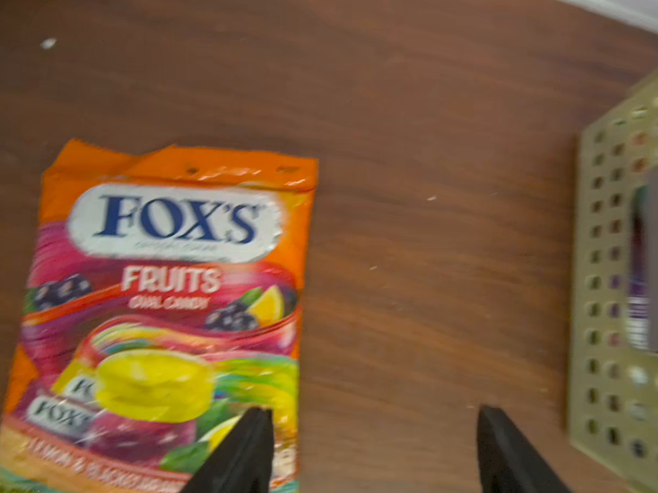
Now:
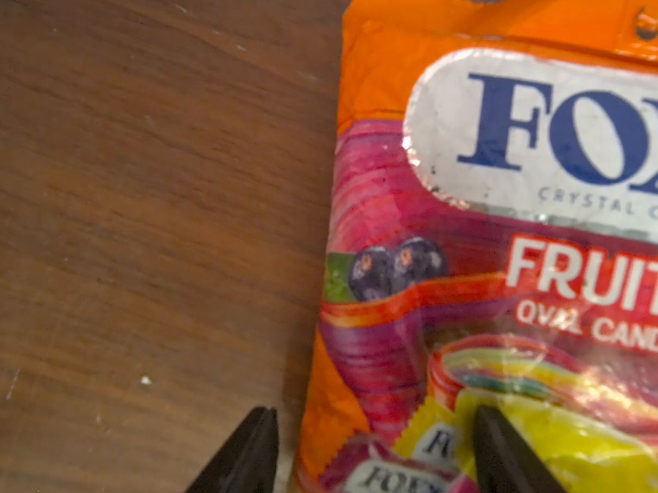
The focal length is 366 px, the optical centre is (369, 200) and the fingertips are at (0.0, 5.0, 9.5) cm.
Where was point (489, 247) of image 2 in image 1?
[112, 274]
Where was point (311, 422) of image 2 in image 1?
[10, 385]
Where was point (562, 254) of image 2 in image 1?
[149, 271]
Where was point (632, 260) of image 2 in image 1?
[179, 269]
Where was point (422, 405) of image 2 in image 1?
[70, 363]
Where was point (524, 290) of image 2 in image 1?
[132, 291]
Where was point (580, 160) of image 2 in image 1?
[152, 229]
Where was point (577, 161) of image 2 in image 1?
[151, 229]
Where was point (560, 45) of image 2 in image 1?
[152, 177]
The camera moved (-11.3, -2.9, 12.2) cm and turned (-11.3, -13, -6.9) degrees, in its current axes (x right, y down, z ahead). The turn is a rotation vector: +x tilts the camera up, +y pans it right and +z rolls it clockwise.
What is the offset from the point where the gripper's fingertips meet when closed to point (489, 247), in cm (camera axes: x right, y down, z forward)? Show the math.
Same point in image 1: (112, 274)
Lens distortion: small
With the camera's turn undone = (112, 274) rotated by (11.3, 13, 6.9) degrees = (221, 174)
Shift in x = 221 - 489 = -268 px
Pixels from centre = 221 - 369 = -148 px
Depth = (focal length * move right - pixels from centre * move ahead) / shift = (366 * (-11.3) - (-148) * 12.2) / (-268) = (-4135.8 - (-1805.6)) / (-268) = -2330.2 / (-268) = 8.7 cm
Right of the camera = (x - centre x) * depth / focal length = (489 - 369) * 8.7 / 366 = 2.9 cm
Down from the camera = (y - centre y) * depth / focal length = (247 - 200) * 8.7 / 366 = 1.1 cm
Offset = (right, down, depth) - fingertips = (2.9, 1.1, 8.7) - (0.0, 5.0, 9.5) = (2.9, -3.9, -0.8) cm
Would closing now pinch that exact spot? no
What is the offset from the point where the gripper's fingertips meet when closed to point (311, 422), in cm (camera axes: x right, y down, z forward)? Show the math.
Same point in image 1: (10, 385)
Lens distortion: small
With the camera's turn undone = (10, 385) rotated by (11.3, 13, 6.9) degrees = (149, 250)
Shift in y = 250 - 422 = -172 px
Pixels from centre = 250 - 200 = 50 px
Depth = (focal length * move down - pixels from centre * move ahead) / shift = (366 * (-2.9) - 50 * 12.2) / (-172) = (-1061.4 - 610) / (-172) = -1671.4 / (-172) = 9.7 cm
Right of the camera ≈ -1.5 cm
Down from the camera ≈ 5.5 cm
Offset = (right, down, depth) - fingertips = (-1.5, 5.5, 9.7) - (0.0, 5.0, 9.5) = (-1.5, 0.5, 0.2) cm
Would closing now pinch that exact spot? yes
